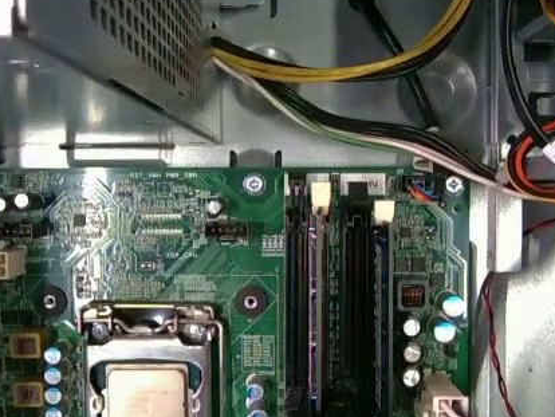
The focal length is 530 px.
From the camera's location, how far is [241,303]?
0.639 ft

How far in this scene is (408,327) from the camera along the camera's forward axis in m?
0.184

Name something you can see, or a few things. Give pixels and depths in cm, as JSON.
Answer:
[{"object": "processor socket", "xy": [149, 402], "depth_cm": 19.3}]

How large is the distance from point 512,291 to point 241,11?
151 millimetres

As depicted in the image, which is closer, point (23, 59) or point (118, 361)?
point (23, 59)

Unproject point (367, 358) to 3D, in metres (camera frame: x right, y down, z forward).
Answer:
(0.031, 0.051, 0.180)

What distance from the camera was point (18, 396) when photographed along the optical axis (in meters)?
0.193

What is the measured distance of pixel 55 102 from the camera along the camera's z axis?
0.098m

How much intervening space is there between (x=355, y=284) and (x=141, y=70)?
11.4cm

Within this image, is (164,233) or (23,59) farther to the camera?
(164,233)

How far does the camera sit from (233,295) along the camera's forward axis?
7.69 inches

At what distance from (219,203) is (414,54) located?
80 mm

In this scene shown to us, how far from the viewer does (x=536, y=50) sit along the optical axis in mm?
194

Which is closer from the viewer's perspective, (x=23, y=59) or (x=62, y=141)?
(x=23, y=59)

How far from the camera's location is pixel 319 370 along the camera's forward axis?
0.546 feet

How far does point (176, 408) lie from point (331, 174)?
0.101 m

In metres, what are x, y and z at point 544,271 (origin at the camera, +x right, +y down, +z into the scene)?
(0.105, 0.025, 0.207)

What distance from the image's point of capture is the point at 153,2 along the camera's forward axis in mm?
107
